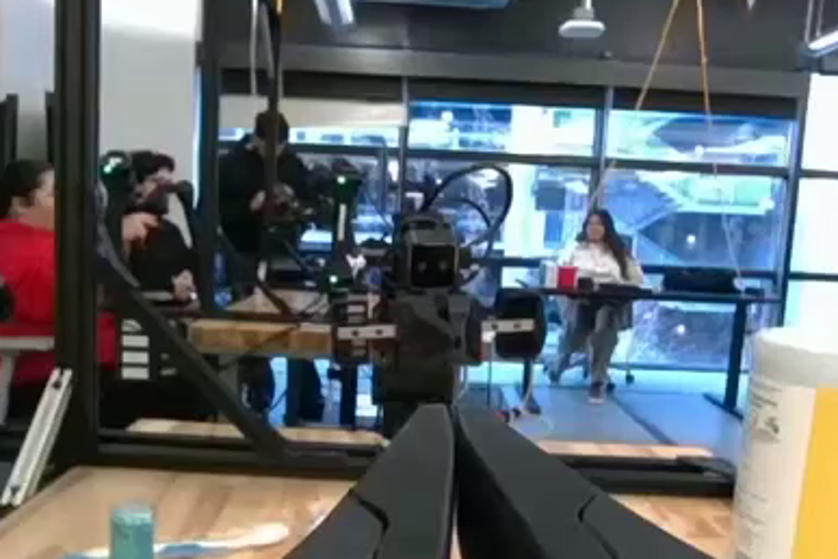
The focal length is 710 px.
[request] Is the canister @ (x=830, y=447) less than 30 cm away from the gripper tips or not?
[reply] No.
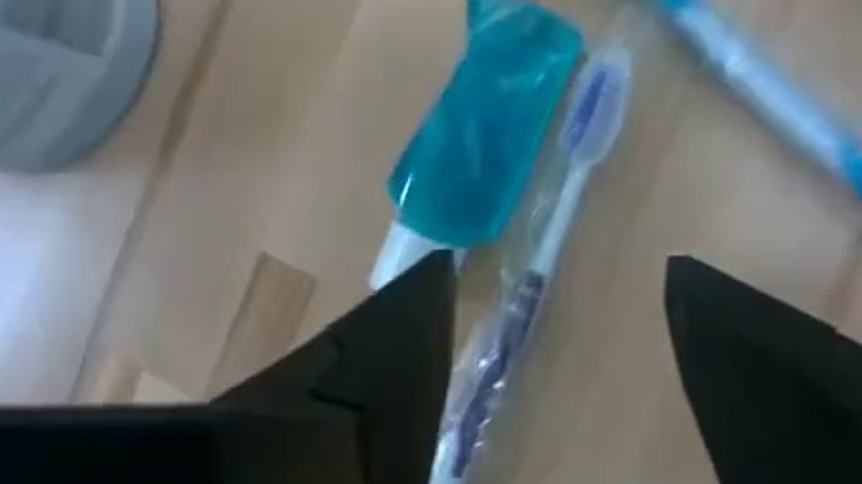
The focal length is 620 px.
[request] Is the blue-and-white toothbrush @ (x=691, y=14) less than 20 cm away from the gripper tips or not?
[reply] Yes.
